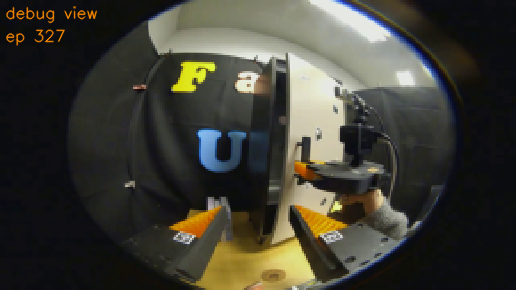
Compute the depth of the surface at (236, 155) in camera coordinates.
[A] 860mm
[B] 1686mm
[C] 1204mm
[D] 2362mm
[A]
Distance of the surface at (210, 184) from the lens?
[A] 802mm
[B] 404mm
[A]
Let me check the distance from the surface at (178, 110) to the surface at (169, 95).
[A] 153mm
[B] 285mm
[A]
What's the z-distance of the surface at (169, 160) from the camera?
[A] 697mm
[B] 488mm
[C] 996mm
[A]
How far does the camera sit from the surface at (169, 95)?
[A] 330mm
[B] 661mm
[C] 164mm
[B]
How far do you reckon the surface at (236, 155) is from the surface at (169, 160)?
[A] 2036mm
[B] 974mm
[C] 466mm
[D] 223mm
[C]
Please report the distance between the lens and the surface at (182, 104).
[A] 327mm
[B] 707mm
[B]
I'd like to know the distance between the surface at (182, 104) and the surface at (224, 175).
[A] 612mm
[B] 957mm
[A]
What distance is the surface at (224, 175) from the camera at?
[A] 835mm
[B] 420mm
[A]
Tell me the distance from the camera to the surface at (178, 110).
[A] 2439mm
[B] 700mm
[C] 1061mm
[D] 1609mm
[B]
